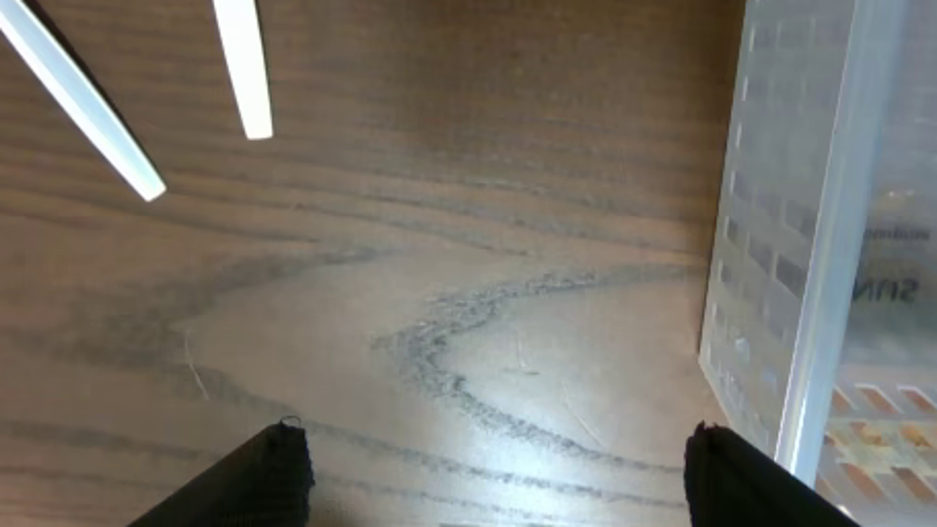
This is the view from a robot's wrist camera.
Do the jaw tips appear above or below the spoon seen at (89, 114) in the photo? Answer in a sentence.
The jaw tips appear below the spoon seen at (89, 114) in the photo.
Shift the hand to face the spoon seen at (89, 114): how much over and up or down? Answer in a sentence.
The planar move that aligns the end effector with the spoon seen at (89, 114) is 119 millimetres to the left and 15 millimetres up.
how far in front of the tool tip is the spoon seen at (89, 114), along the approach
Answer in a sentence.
The along-axis distance from the fingertips to the spoon seen at (89, 114) works out to 122 millimetres.
